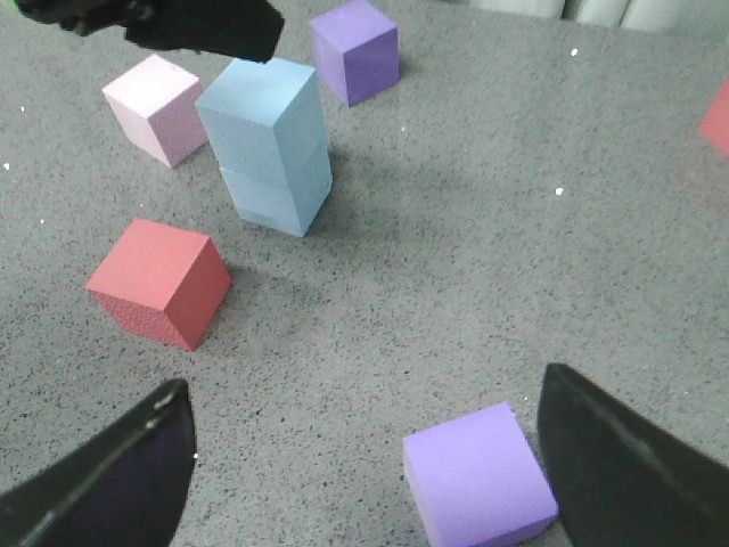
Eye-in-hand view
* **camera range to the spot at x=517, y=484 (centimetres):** 28.3
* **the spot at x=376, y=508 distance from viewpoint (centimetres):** 33.8
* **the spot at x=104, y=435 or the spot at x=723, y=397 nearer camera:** spot at x=104, y=435
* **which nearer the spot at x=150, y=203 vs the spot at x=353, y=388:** spot at x=353, y=388
